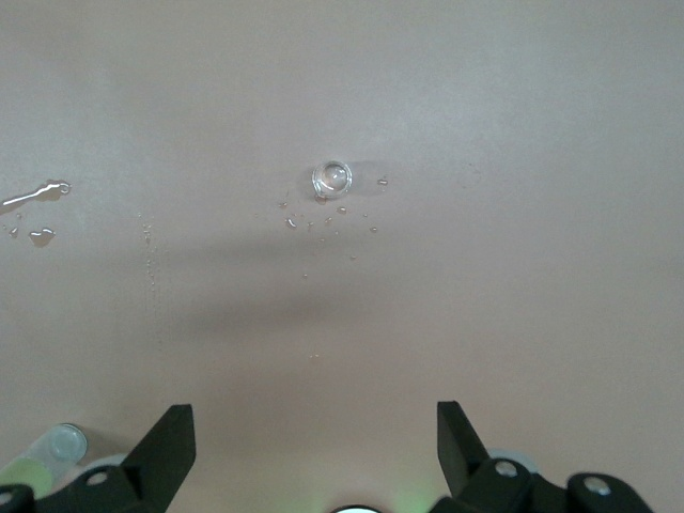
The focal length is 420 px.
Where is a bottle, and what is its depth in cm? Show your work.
Location: (56, 453)
Edges: (30, 446), (59, 480)
Size in the image = √((59 - 30)² + (480 - 446)²) = 45 px
True size ≈ 7.0 cm
Depth = focal length · true size / size in the image = 420 · 7.0 / 45 = 65.3 cm
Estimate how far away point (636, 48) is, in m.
0.55
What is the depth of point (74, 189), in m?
0.61
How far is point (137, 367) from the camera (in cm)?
66.5
